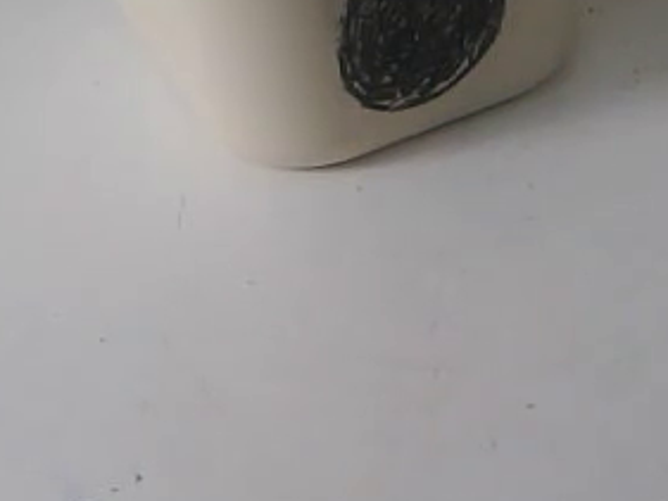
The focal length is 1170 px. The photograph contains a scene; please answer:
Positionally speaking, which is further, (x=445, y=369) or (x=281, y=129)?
(x=281, y=129)

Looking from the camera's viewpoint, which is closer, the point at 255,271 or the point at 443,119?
the point at 255,271

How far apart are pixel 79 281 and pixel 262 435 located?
11.8 cm

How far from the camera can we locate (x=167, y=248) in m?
0.445

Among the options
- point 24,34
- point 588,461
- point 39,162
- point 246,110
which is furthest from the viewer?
point 24,34

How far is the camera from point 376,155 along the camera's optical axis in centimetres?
47.4

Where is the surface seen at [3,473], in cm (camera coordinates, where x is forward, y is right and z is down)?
(35.9, -10.2, 6.9)

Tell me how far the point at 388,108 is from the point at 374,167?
0.087 ft

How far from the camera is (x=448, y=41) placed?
0.446 metres

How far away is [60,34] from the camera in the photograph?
2.004ft

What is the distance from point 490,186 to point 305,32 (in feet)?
0.300

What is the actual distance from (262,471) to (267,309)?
7.7 cm

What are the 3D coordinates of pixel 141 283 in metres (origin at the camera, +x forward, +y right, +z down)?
(0.428, -0.071, 0.012)

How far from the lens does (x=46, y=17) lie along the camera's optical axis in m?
0.630

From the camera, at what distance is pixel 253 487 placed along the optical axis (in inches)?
13.32

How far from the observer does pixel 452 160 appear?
0.463 m

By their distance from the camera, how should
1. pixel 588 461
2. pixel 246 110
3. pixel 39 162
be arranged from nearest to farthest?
1. pixel 588 461
2. pixel 246 110
3. pixel 39 162

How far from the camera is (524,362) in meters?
0.364

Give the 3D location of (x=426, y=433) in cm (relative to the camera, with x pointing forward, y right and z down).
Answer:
(34.6, 2.7, 5.4)

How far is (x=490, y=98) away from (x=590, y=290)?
11.8cm

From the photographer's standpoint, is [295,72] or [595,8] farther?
[595,8]

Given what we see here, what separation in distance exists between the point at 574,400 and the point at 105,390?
0.151 meters

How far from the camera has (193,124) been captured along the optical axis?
0.516 meters
